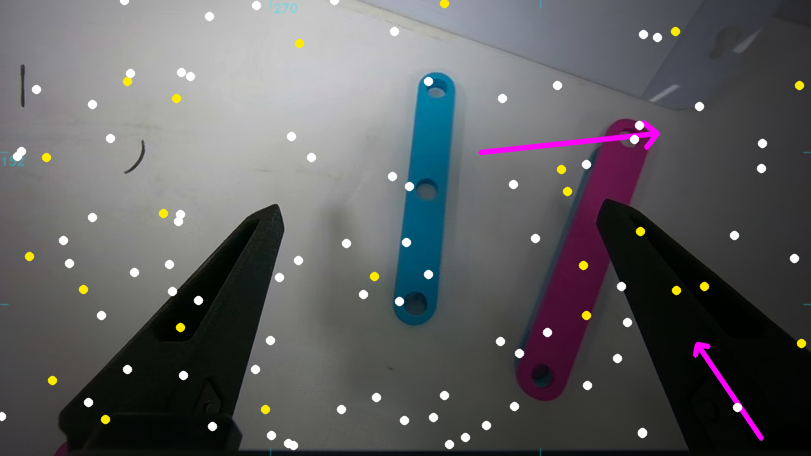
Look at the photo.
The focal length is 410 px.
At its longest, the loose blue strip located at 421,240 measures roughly 5 in.
